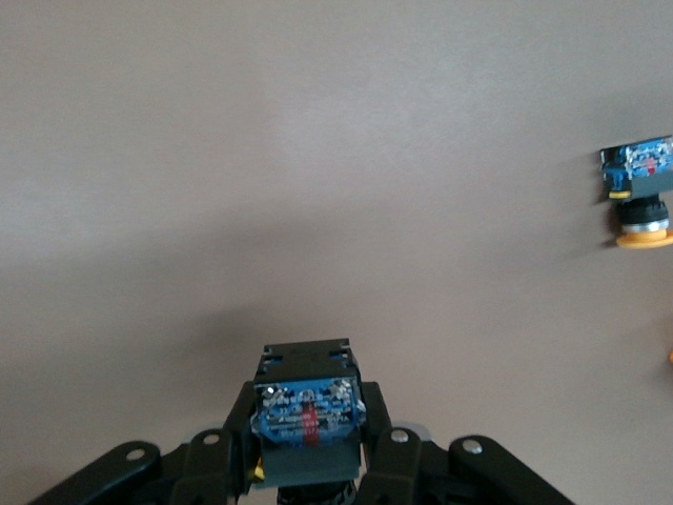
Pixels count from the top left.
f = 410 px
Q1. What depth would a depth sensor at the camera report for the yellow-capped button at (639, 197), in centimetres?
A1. 29.0

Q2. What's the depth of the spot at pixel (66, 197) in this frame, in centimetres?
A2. 30.6

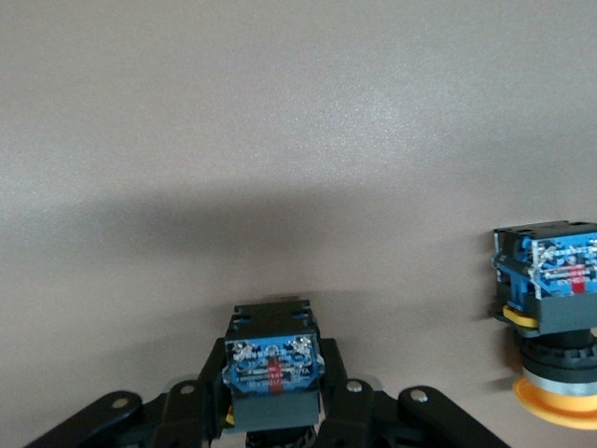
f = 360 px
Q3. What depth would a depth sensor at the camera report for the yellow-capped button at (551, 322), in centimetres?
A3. 13.6

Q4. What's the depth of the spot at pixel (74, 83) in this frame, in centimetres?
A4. 14.9

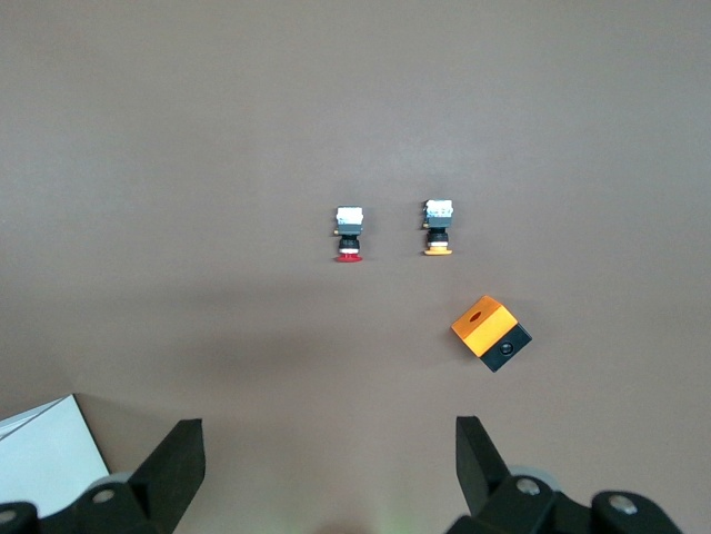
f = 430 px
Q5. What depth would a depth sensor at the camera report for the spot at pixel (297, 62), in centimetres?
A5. 59.6

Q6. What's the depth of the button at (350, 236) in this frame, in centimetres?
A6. 61.5

